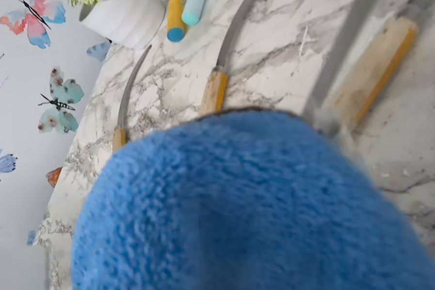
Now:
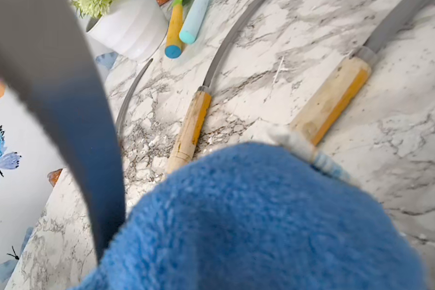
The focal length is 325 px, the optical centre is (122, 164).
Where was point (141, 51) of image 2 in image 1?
[139, 38]
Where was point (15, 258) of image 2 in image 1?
hidden
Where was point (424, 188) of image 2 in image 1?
out of view
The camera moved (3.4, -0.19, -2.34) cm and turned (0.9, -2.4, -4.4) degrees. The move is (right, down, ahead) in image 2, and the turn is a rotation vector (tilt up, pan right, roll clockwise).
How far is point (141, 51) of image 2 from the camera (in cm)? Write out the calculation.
In image 1: (139, 38)
Lens distortion: small, but non-square pixels can throw off triangulation
Depth ≈ 60.3 cm
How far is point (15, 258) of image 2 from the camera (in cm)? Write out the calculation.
In image 1: hidden, so can't triangulate
Depth ≈ 77.8 cm
